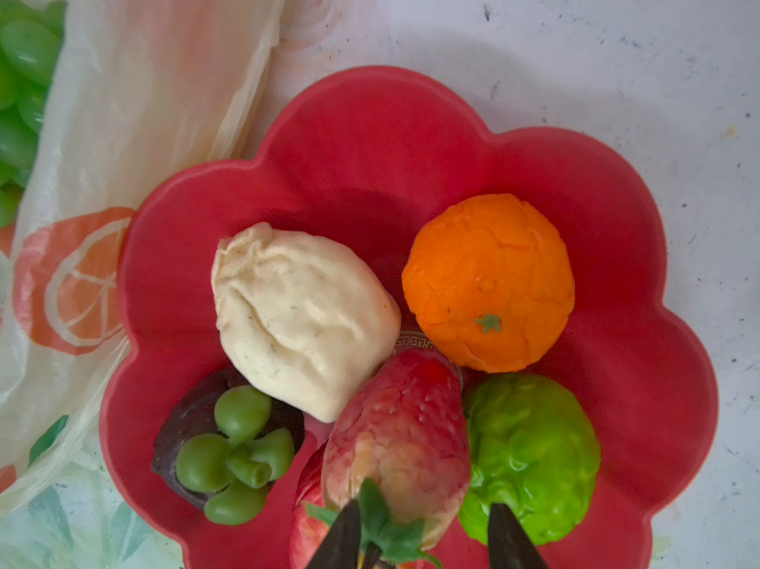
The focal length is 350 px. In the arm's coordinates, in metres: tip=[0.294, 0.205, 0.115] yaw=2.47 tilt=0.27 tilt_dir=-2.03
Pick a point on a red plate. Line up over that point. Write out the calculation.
Red plate: pixel (639, 264)
Spot straight below the gripper: (422, 505)
Offset right in the picture ≈ 0.083 m
Offset up in the picture ≈ 0.061 m
Picture right, in the arm's axes = (cos(yaw), sin(yaw)) = (cos(2.47), sin(2.47)) = (-0.783, 0.622)
Picture up, in the arm's axes = (-sin(yaw), cos(yaw)) = (-0.622, -0.783)
Move = offset right × picture right + offset up × picture up = 0.083 × (-0.783, 0.622) + 0.061 × (-0.622, -0.783) = (-0.103, 0.004) m
Goal = tip + move = (0.294, 0.205) + (-0.103, 0.004) = (0.191, 0.209) m
Length of the move = √((-0.103)² + 0.004²) = 0.103 m
Already lined up (within 0.02 m)? 0.103 ≥ 0.02, so no
